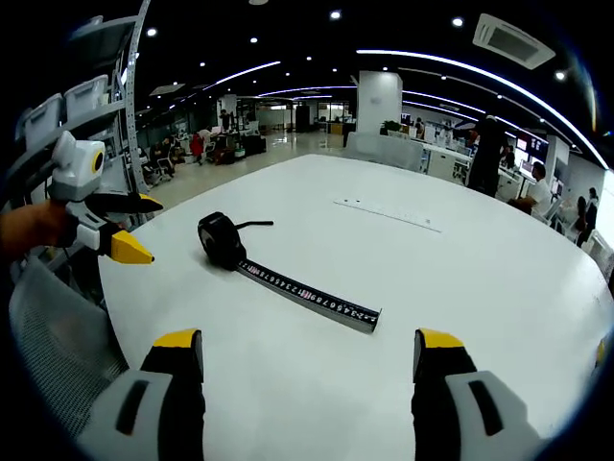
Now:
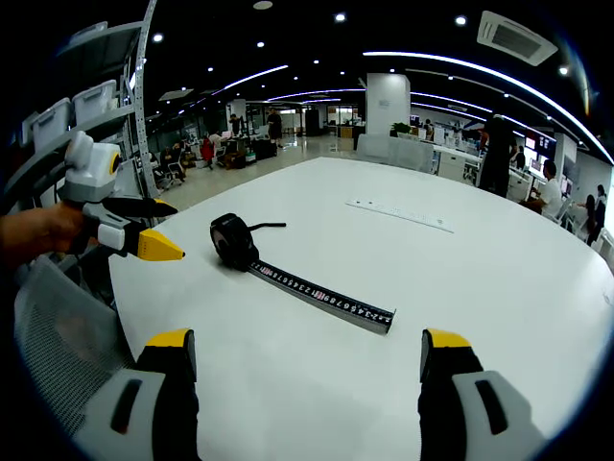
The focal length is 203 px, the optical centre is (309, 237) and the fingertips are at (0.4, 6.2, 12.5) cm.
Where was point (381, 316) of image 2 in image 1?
[366, 316]
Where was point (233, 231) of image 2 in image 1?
[220, 230]
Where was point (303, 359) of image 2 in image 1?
[291, 358]
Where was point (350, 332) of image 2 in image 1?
[337, 331]
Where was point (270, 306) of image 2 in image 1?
[258, 305]
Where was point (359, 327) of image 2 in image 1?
[345, 325]
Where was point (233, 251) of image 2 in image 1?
[220, 249]
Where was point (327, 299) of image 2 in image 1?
[314, 298]
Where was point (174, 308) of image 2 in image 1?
[164, 308]
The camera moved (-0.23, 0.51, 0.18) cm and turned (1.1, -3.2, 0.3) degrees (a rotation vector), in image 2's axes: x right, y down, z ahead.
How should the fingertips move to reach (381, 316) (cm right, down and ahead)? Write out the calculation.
Same point in image 1: (366, 316)
Lens distortion: small
Corrected for the turn = (366, 316) rotated by (-1.1, 3.2, -0.3) degrees = (379, 322)
Parallax in y = 322 - 316 = 6 px, too small to triangulate
Depth by eye: about 22.9 cm
Right of the camera: about 9.0 cm
Down from the camera: about 9.9 cm
Offset = (right, down, depth) - fingertips = (9.0, 9.9, 22.9) - (0.4, 6.2, 12.5) = (8.6, 3.7, 10.4) cm
Between the fingers? no
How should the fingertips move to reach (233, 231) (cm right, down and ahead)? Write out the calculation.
Same point in image 1: (220, 230)
Lens distortion: small
Corrected for the turn = (220, 230) rotated by (-1.1, 3.2, -0.3) degrees = (233, 234)
Parallax in y = 234 - 231 = 3 px, too small to triangulate
Depth by eye: about 31.1 cm
Right of the camera: about -12.2 cm
Down from the camera: about -0.9 cm
Offset = (right, down, depth) - fingertips = (-12.2, -0.9, 31.1) - (0.4, 6.2, 12.5) = (-12.6, -7.1, 18.6) cm
Between the fingers? no
